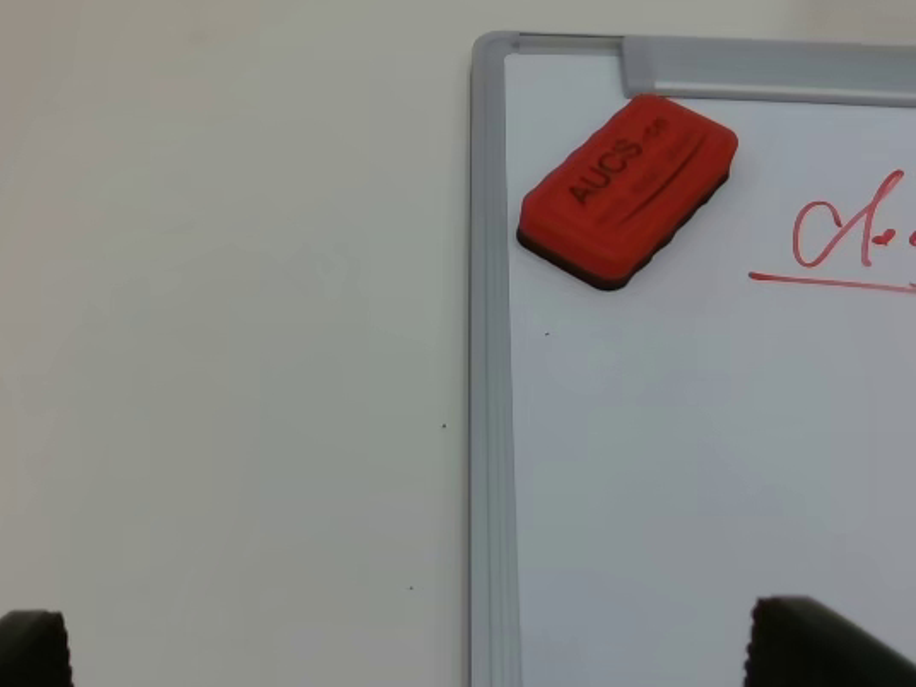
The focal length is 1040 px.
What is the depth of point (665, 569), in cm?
37.6
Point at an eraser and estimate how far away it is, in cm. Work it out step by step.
Pixel: (621, 195)
Edges: (583, 144), (672, 233)
Size in pixels = sqrt((672 - 583)^2 + (233 - 144)^2) = 126 px
Real size ≈ 6.0 cm
Distance from the camera = focal length * real size / size in pixels = 1040 * 6.0 / 126 = 49.5 cm
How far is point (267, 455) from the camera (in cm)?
40.7
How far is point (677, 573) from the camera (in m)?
0.38
